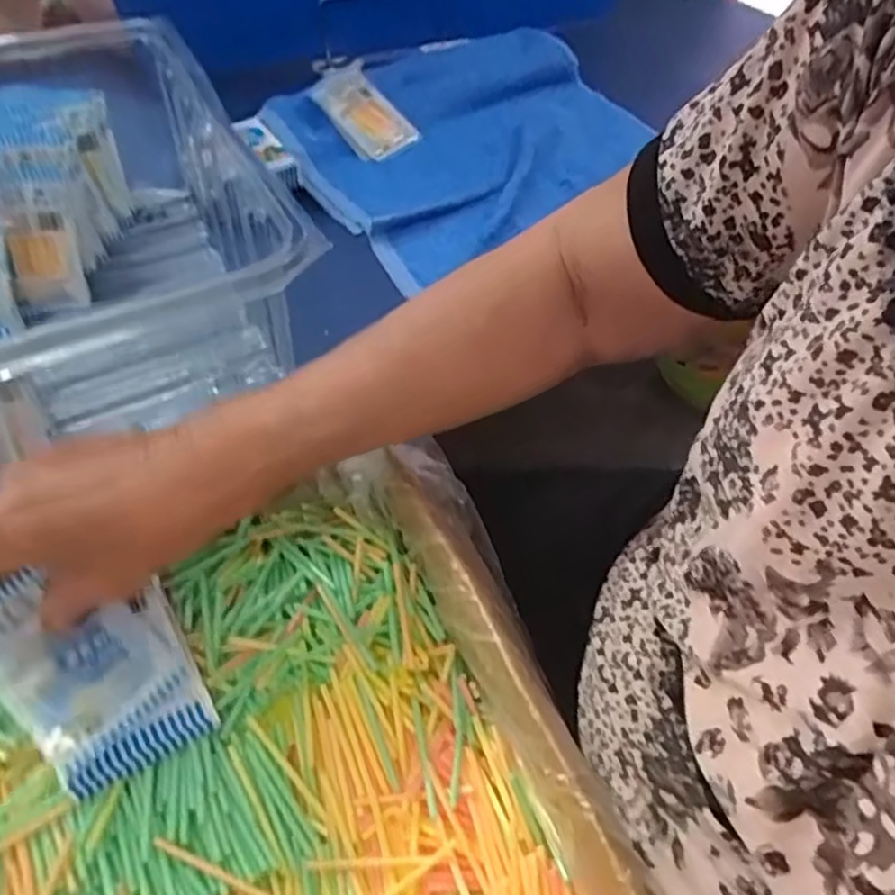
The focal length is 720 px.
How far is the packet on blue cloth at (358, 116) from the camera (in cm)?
72.5
